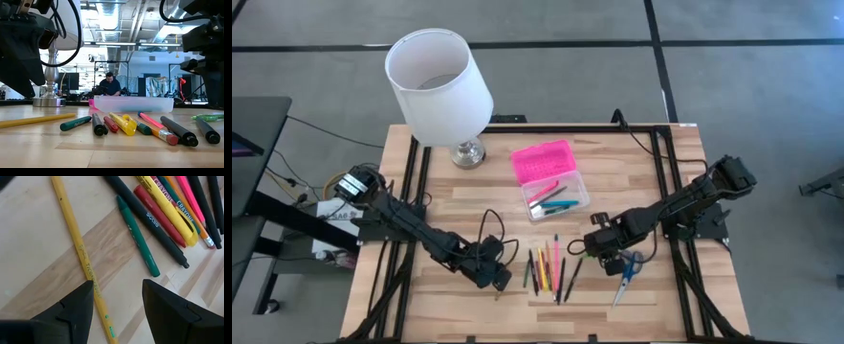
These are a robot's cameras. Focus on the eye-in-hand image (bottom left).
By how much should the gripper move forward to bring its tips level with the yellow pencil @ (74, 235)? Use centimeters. 3.8 centimeters along the approach axis.
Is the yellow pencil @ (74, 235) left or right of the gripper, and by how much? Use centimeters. From here, 3.3 centimeters left.
